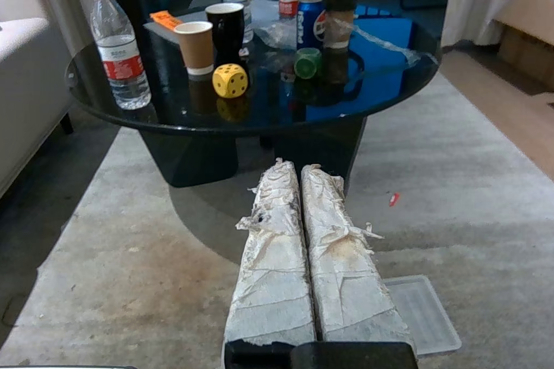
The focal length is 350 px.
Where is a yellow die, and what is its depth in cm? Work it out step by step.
Pixel: (231, 83)
Edges: (212, 80), (247, 80)
Span in pixels = 247 - 212 = 35 px
True span ≈ 6.6 cm
Depth = focal length * true span / span in pixels = 350 * 6.6 / 35 = 66.0 cm
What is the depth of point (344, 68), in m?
0.77
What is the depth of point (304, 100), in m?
0.65
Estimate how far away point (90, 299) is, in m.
0.86
